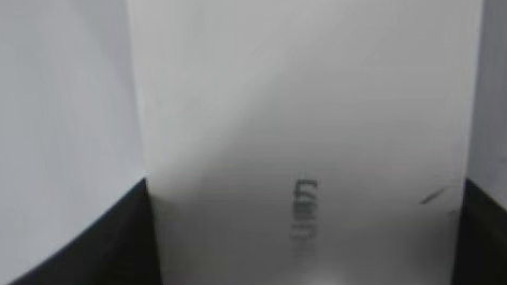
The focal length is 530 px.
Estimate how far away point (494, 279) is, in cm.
8.6
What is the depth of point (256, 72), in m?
0.092
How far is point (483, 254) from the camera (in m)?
0.090
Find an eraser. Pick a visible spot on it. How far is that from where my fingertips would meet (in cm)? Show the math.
Where the fingertips would meet: at (303, 209), depth ≈ 12.1 cm
Eraser: at (306, 75), depth ≈ 9.2 cm
Ahead = object depth - fingertip depth = 9.2 - 12.1 = -2.9 cm
Right of the fingertips ≈ 0.1 cm
Down from the fingertips ≈ -2.9 cm
Distance = √(ahead² + right² + down²) = √((-2.9)² + 0.1² + (-2.9)²) = 4.1 cm
